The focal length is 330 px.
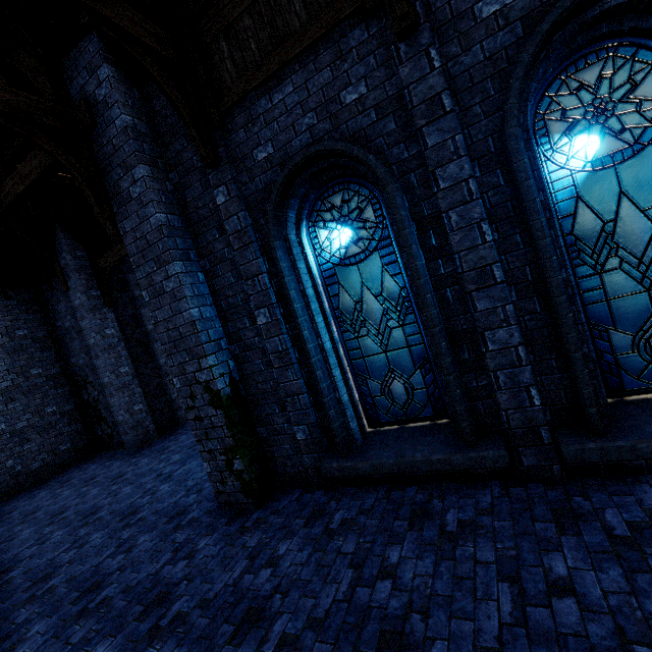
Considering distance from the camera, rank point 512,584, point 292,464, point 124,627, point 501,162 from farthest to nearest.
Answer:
point 292,464
point 124,627
point 501,162
point 512,584

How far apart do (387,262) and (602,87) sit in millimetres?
2797

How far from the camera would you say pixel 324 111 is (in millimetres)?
4160

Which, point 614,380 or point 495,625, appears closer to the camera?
point 495,625

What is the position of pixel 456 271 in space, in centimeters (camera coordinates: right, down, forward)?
(155, -65, 387)

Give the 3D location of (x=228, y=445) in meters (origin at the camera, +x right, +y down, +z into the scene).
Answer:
(-1.58, 1.94, 5.30)

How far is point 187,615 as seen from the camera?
11.8 ft

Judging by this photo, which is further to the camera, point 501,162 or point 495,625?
point 501,162

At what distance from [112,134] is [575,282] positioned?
22.3 ft

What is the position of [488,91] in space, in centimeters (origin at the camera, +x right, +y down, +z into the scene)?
(171, -246, 342)

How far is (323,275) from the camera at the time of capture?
198 inches

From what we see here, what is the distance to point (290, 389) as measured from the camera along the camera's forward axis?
511 cm

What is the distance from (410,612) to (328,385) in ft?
8.47

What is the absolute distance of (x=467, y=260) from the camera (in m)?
3.74

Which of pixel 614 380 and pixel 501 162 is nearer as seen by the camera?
pixel 501 162

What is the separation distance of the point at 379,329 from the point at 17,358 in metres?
14.3

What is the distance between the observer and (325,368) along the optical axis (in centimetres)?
477

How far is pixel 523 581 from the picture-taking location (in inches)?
110

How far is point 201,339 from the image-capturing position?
5.11 meters

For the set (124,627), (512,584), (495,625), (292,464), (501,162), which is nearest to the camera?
(495,625)

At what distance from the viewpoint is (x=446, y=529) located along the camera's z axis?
363cm

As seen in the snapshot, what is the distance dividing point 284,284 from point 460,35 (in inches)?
133

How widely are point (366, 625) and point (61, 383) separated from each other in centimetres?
1496
